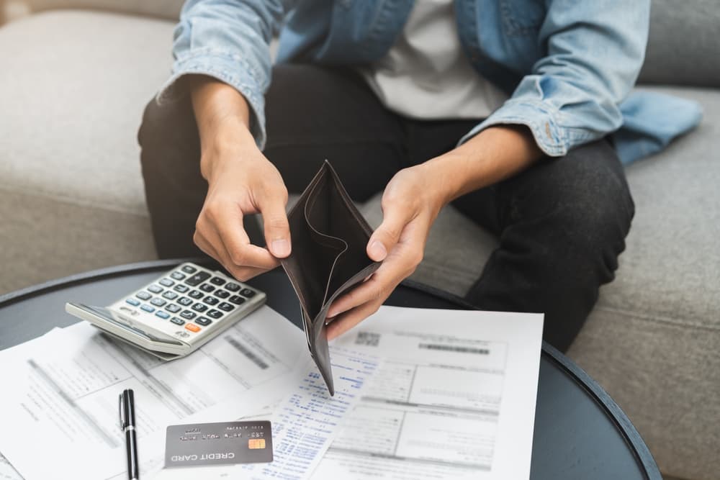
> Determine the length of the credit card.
About 8.0 centimetres
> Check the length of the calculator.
About 16.9 centimetres
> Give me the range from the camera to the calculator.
About 93.0 centimetres
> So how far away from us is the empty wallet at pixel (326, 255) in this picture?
About 85.9 centimetres
